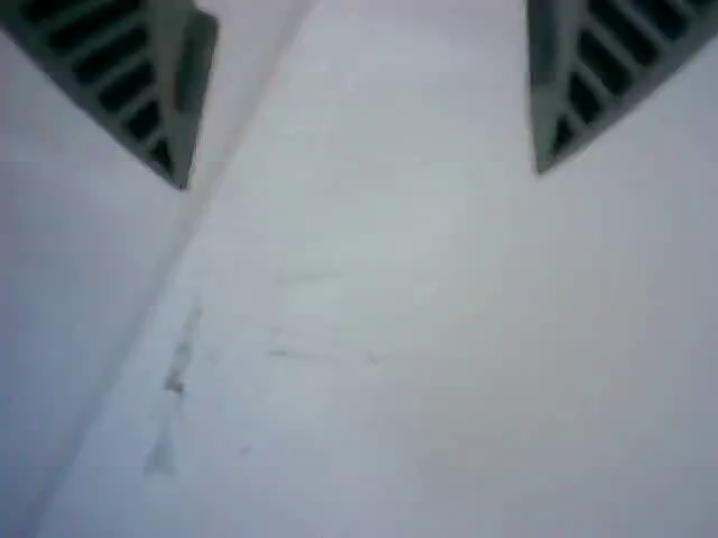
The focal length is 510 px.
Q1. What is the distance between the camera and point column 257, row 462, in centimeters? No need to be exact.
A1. 19

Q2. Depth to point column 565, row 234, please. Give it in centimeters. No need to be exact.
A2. 19

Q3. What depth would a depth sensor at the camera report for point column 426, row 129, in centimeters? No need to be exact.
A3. 18

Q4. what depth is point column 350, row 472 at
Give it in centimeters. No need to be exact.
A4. 19

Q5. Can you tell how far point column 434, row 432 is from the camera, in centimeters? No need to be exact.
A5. 19

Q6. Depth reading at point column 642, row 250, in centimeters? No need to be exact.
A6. 19

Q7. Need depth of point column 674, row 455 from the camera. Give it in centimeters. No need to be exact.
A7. 20

